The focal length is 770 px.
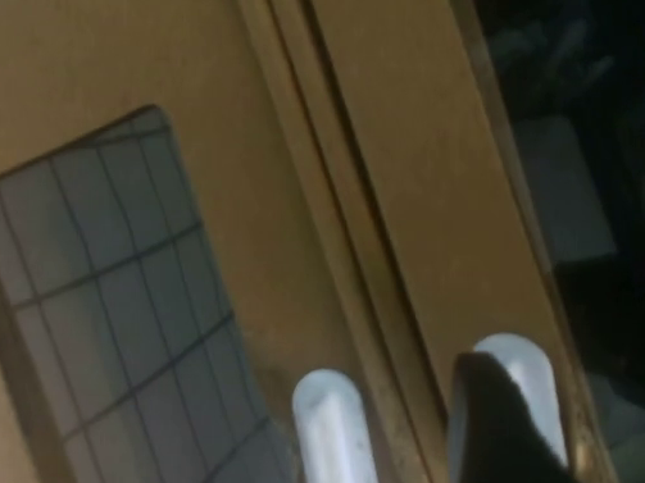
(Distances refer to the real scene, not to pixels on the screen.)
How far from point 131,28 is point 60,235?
6.4 centimetres

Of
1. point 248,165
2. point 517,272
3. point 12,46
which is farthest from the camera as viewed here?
point 12,46

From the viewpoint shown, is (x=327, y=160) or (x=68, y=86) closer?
(x=327, y=160)

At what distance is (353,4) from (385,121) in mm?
24

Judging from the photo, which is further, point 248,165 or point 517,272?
point 248,165

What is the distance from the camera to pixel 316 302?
0.175m

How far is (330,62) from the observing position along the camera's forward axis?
165mm

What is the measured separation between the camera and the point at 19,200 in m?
0.215

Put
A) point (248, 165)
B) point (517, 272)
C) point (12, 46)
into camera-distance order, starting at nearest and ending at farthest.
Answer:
point (517, 272) → point (248, 165) → point (12, 46)

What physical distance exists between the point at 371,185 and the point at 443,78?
27 mm

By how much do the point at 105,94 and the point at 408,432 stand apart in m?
0.109

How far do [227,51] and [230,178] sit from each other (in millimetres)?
28

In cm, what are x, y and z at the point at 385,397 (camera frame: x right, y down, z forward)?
(1.4, 3.5, 17.1)

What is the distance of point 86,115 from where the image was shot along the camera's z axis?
0.194m

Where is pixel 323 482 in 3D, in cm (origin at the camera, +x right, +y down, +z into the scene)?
(0.0, 5.4, 17.4)

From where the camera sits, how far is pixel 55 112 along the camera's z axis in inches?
7.79

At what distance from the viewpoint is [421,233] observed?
160 millimetres

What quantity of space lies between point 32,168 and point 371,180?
101mm

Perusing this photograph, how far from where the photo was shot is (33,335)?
22.2cm

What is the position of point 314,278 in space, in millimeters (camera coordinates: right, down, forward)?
(-2, 8, 174)

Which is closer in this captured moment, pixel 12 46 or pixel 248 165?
pixel 248 165

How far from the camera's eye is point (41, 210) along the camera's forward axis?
0.214 m

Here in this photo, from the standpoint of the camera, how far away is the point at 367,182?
0.545 ft
